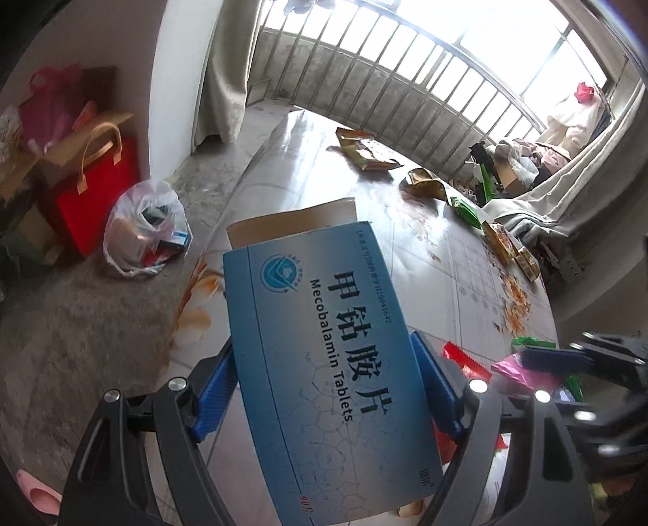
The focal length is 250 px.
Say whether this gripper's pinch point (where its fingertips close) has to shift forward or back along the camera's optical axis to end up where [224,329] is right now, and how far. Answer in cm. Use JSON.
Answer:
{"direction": "forward", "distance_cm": 2.5}

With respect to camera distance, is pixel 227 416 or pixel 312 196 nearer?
pixel 227 416

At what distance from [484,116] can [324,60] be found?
4.372ft

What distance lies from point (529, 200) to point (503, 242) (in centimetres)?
94.8

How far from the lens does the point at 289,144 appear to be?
1.064ft

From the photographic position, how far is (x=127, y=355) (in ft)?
1.55

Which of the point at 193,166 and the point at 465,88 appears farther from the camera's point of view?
the point at 465,88

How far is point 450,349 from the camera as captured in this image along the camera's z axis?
0.701ft

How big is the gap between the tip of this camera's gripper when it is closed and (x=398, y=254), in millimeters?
174

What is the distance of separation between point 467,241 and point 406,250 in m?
0.17

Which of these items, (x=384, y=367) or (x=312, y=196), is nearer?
(x=384, y=367)

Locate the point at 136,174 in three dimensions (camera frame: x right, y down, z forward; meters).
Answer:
(-0.671, -0.351, 0.657)

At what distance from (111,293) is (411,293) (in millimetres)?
764

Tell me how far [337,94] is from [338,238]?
6.632 feet

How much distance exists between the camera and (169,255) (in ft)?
2.15

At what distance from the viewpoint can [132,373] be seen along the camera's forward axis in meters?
0.46

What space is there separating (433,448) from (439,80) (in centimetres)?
210.5

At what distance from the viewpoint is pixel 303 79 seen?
1.52 meters

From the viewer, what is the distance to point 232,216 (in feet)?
0.75

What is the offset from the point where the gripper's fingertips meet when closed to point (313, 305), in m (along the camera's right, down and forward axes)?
(-0.004, -0.021, -0.030)

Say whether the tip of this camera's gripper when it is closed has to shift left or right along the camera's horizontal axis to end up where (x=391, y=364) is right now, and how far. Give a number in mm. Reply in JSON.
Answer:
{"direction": "right", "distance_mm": 27}

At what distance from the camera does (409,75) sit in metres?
1.33

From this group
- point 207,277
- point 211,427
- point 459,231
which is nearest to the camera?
point 211,427

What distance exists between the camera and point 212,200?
0.85m

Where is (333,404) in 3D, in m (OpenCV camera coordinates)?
(0.004, 0.049, 0.083)

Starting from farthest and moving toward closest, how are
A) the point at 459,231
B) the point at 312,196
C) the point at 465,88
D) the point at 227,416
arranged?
the point at 465,88 > the point at 459,231 > the point at 312,196 > the point at 227,416

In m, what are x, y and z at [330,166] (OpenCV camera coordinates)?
(0.010, -0.147, 0.325)
